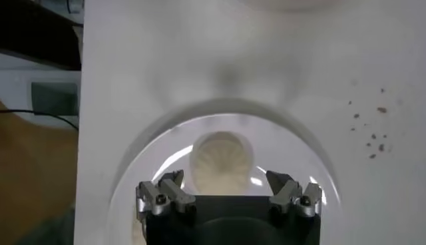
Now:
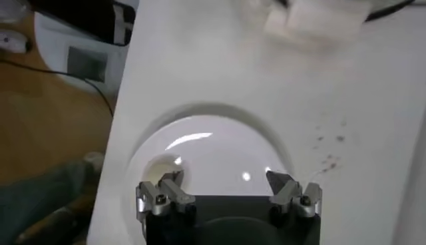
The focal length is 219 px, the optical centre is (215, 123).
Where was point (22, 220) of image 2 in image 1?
out of view
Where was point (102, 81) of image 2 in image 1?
[77, 114]
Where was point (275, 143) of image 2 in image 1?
[302, 134]
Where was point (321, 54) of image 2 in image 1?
[331, 12]
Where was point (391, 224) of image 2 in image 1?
out of view
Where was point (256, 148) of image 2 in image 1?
[280, 145]
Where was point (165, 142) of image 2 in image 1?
[156, 165]
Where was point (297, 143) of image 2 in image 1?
[330, 128]
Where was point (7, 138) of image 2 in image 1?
out of view
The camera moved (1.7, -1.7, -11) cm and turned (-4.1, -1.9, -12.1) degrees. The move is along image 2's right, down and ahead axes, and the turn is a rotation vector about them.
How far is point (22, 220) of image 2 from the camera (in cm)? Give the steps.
Same point in image 1: out of view, so can't triangulate
Depth by eye ≈ 71.4 cm
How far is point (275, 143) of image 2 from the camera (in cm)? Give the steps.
Same point in image 1: (302, 134)
Lens distortion: small
Without the rotation = (302, 134) rotated by (4.1, 1.9, 12.1) degrees = (307, 137)
Disparity in x = 307 - 275 = 32 px
Pixels from centre = 307 - 215 = 92 px
Depth = (focal length * move right - pixels from centre * move ahead) / disparity = (219 * 1.7 - 92 * (-11)) / 32 = (372.3 - (-1012)) / 32 = 1384.3 / 32 = 43.3 cm
